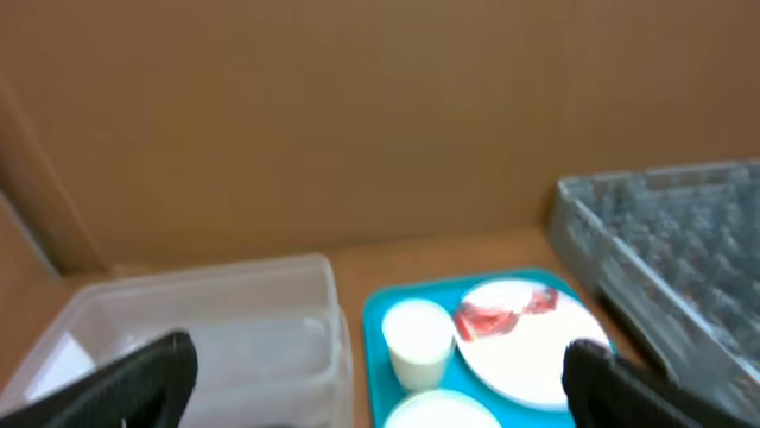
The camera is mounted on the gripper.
Looking at the gripper, you'd find the plate at pixel (520, 320) off to the right in this shot.
In the image, the sideways direction toward the cup for the gripper is right.
